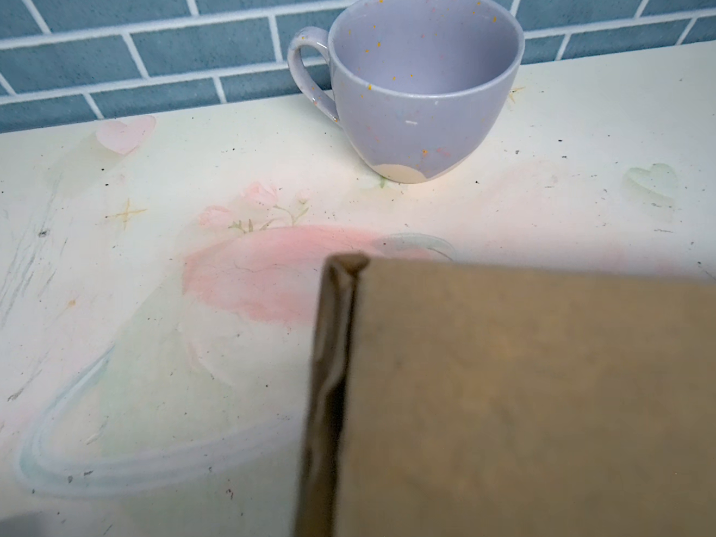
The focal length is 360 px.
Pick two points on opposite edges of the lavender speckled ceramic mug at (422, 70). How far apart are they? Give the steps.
Real span ≈ 12.3 cm
Edge pixels: (359, 0), (483, 138)
Apparent span = √((483 - 359)² + (138 - 0)²) = 186 px
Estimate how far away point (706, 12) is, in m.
0.358
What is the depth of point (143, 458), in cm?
19.5
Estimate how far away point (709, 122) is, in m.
0.295
